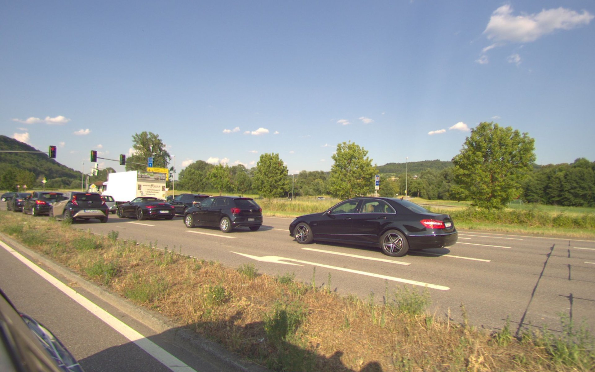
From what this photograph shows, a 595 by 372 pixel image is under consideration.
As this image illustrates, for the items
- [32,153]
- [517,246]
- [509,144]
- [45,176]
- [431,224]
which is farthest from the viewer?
[45,176]

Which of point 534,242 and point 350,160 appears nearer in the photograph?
point 534,242

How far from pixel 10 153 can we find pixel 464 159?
44777 millimetres

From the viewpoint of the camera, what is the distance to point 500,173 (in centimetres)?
2935

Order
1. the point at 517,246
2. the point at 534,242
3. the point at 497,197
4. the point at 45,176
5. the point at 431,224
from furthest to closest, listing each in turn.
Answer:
1. the point at 45,176
2. the point at 497,197
3. the point at 534,242
4. the point at 517,246
5. the point at 431,224

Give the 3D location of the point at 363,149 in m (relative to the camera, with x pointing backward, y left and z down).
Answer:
(-38.69, -8.80, -4.28)

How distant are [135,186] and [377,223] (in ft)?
76.0

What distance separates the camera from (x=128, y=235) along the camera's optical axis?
10.7 metres

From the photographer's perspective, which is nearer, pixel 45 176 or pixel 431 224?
pixel 431 224

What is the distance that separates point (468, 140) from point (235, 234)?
2707cm

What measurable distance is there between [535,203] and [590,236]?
6.48 m

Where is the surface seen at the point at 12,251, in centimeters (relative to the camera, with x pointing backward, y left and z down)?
(-765, 693, 160)

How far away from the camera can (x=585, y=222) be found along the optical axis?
642 inches

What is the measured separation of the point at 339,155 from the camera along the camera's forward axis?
37678 millimetres

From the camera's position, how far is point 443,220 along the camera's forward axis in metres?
6.94

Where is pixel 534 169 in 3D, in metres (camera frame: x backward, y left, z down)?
(-25.91, -20.21, -1.30)

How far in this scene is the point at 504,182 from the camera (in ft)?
87.2

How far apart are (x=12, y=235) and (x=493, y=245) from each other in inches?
592

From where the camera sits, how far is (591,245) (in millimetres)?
10740

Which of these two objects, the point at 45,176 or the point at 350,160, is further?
the point at 45,176

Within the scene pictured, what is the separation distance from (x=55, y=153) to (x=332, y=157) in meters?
31.5

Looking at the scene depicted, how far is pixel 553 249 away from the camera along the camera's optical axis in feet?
31.3

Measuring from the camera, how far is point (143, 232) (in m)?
11.5
